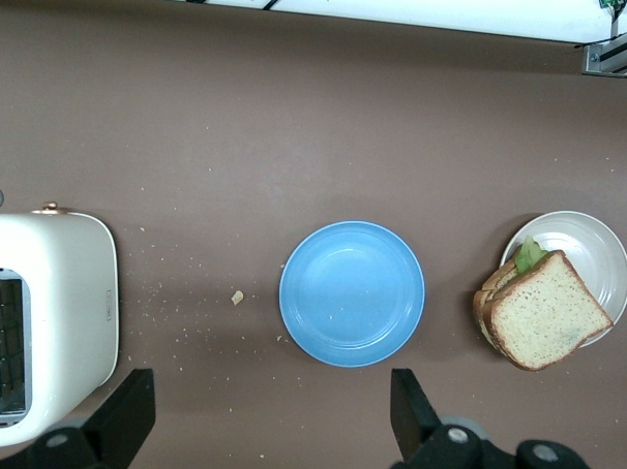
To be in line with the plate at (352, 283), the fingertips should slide 8.3 cm right.
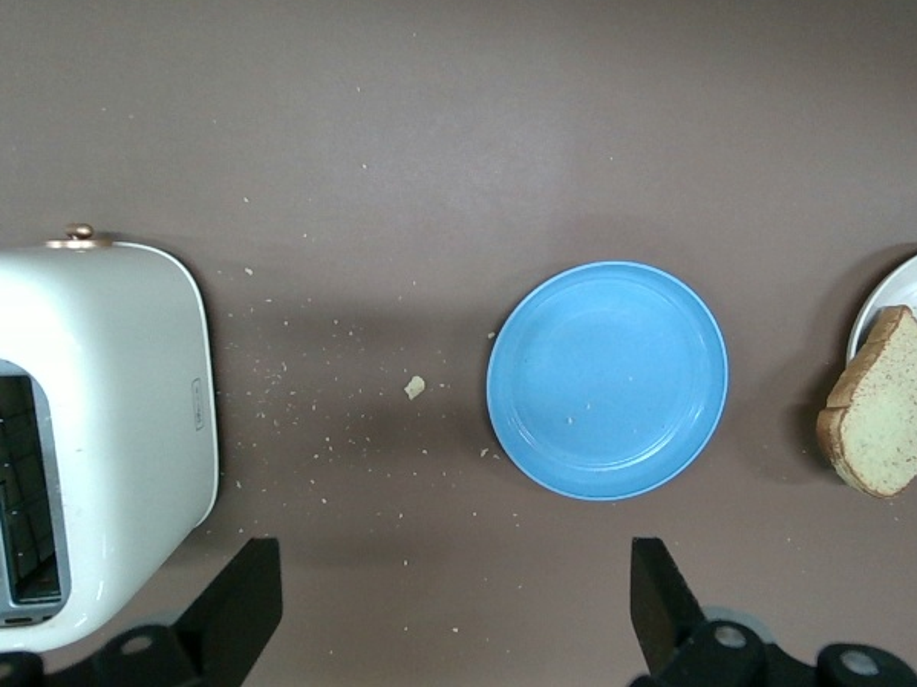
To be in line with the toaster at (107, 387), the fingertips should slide 20.0 cm left.
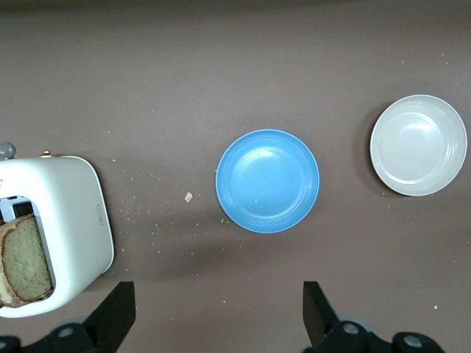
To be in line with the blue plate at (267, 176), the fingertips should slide 6.7 cm right.
